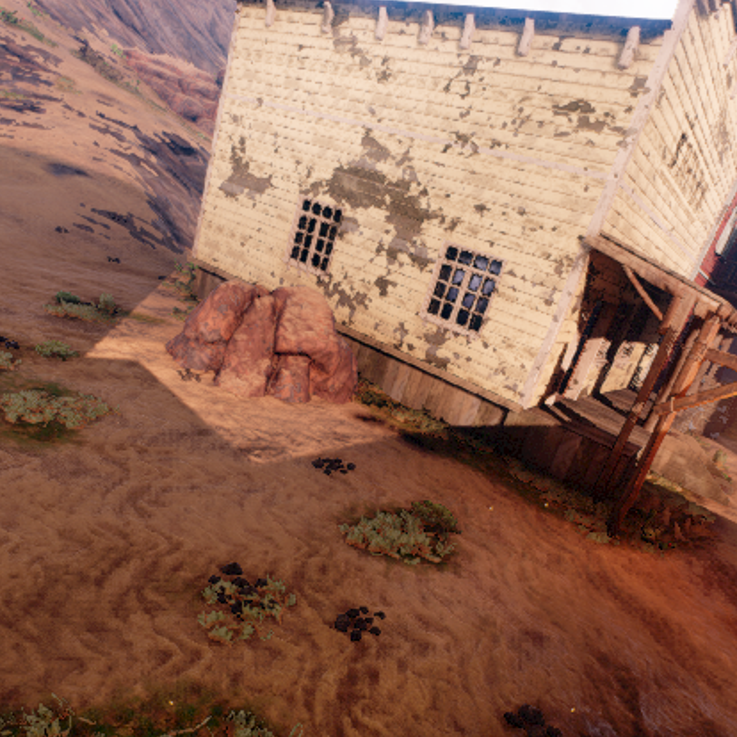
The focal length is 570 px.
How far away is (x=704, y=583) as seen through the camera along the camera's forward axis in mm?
7794

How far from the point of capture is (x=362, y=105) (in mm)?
12521

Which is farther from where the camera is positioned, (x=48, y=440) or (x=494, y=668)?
(x=48, y=440)

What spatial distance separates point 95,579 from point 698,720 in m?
5.51

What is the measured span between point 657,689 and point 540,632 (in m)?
1.19

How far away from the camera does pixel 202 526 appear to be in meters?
5.64

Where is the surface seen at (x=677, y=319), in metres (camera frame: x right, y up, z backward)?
(4.76, 0.71, -8.82)

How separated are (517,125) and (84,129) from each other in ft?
69.3

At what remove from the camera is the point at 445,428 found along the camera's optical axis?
11.1m

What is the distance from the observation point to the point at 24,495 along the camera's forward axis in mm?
5318

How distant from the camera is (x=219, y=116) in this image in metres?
15.1

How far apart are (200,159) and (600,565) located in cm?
2852

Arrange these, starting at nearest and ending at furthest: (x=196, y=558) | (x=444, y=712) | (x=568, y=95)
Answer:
1. (x=444, y=712)
2. (x=196, y=558)
3. (x=568, y=95)

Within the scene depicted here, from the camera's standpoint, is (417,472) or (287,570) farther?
(417,472)

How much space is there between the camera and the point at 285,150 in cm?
1383

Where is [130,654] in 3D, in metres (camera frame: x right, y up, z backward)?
(-1.69, -2.05, -3.88)

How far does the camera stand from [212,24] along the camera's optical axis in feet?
196

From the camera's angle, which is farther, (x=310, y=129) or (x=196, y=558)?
(x=310, y=129)

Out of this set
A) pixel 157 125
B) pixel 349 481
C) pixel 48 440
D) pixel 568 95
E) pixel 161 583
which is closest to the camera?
pixel 161 583

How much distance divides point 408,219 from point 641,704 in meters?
9.39

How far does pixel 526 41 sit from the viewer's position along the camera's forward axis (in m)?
10.3

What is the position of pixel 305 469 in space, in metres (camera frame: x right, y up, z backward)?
(-0.85, -1.39, -7.60)

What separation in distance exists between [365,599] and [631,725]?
8.39 ft
